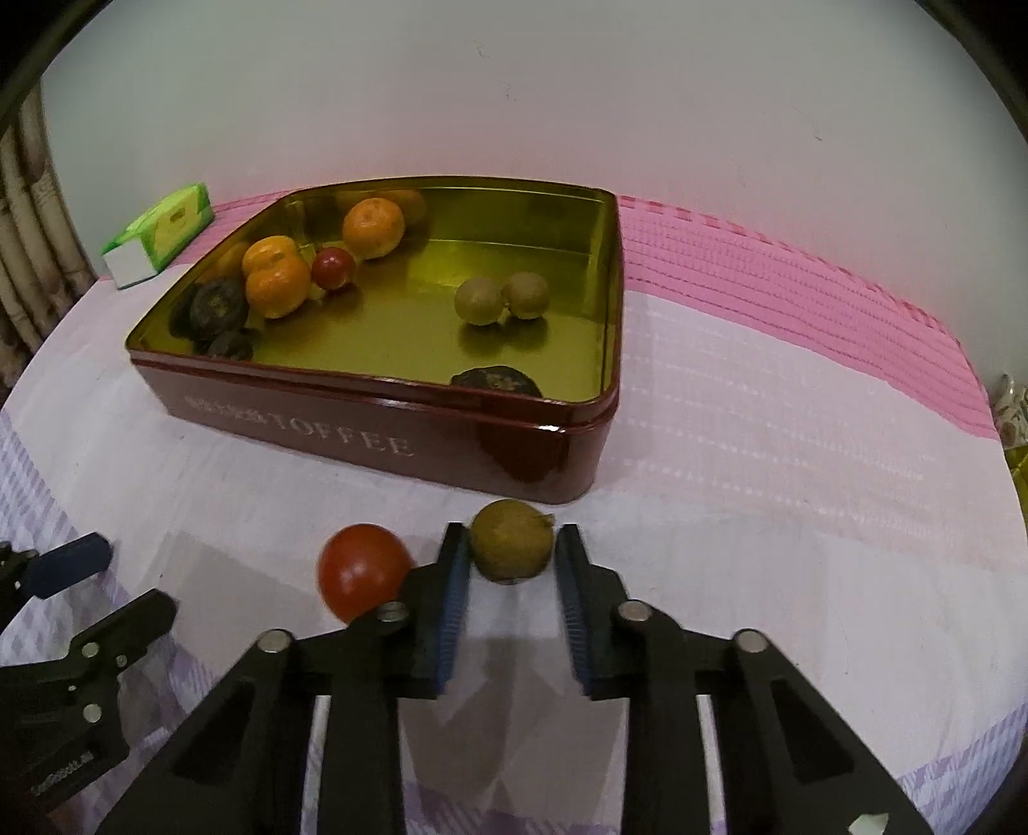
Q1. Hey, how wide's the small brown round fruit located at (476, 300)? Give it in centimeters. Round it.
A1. 2 centimeters

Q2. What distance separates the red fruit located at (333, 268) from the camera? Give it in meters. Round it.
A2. 0.20 meters

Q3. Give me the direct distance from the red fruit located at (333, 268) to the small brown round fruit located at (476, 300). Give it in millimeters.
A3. 97 millimeters

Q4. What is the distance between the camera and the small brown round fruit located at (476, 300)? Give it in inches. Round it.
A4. 7 inches

